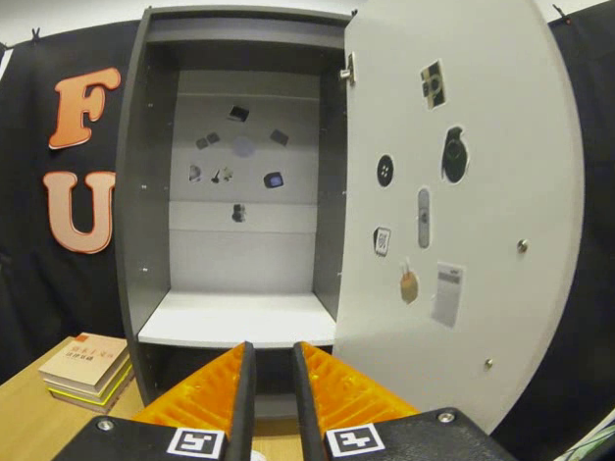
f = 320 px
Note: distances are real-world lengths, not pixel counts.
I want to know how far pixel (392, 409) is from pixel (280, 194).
72.1 centimetres
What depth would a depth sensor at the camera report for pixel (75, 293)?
83.1 centimetres
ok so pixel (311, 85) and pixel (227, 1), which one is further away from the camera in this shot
pixel (227, 1)
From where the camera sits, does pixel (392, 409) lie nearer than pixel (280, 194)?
yes
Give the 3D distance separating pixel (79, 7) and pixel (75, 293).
134.0 centimetres
